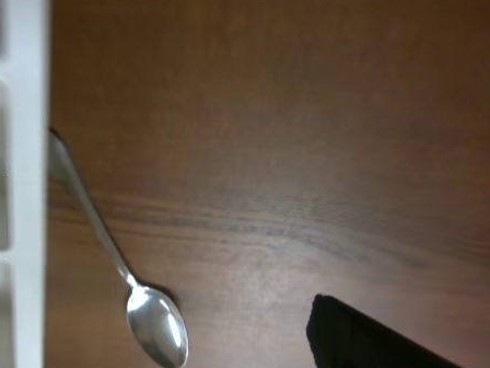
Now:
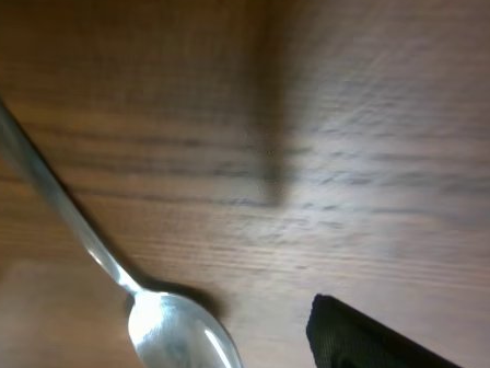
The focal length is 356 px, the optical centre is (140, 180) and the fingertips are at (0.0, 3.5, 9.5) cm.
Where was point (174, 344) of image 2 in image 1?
[152, 325]
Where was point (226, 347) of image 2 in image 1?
[182, 330]
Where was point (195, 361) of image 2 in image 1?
[163, 339]
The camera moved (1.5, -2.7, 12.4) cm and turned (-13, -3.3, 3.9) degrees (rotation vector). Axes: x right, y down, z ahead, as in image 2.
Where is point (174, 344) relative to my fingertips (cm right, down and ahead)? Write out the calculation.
In image 1: (152, 325)
Lens distortion: small
With the camera's turn undone = (152, 325) rotated by (13, 3.3, -3.9) degrees = (178, 236)
Disparity in y = 236 - 344 = -108 px
Pixels from centre = 236 - 180 = 56 px
Depth = (focal length * move down - pixels from centre * move ahead) / disparity = (356 * (-2.7) - 56 * 12.4) / (-108) = (-961.2 - 694.4) / (-108) = -1655.6 / (-108) = 15.3 cm
Right of the camera = (x - centre x) * depth / focal length = (174 - 140) * 15.3 / 356 = 1.5 cm
Down from the camera = (y - centre y) * depth / focal length = (344 - 180) * 15.3 / 356 = 7.0 cm
From the fingertips = (right, down, depth) - fingertips = (1.5, 7.0, 15.3) - (0.0, 3.5, 9.5) = (1.5, 3.5, 5.8) cm
Would closing now pinch that exact spot? no
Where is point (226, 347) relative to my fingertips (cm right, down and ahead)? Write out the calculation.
In image 1: (182, 330)
Lens distortion: small
With the camera's turn undone = (182, 330) rotated by (13, 3.3, -3.9) degrees = (207, 239)
Disparity in y = 239 - 347 = -108 px
Pixels from centre = 239 - 180 = 59 px
Depth = (focal length * move down - pixels from centre * move ahead) / disparity = (356 * (-2.7) - 59 * 12.4) / (-108) = (-961.2 - 731.6) / (-108) = -1692.8 / (-108) = 15.7 cm
Right of the camera = (x - centre x) * depth / focal length = (226 - 140) * 15.7 / 356 = 3.8 cm
Down from the camera = (y - centre y) * depth / focal length = (347 - 180) * 15.7 / 356 = 7.4 cm
From the fingertips = (right, down, depth) - fingertips = (3.8, 7.4, 15.7) - (0.0, 3.5, 9.5) = (3.8, 3.9, 6.2) cm
Would closing now pinch that exact spot? no
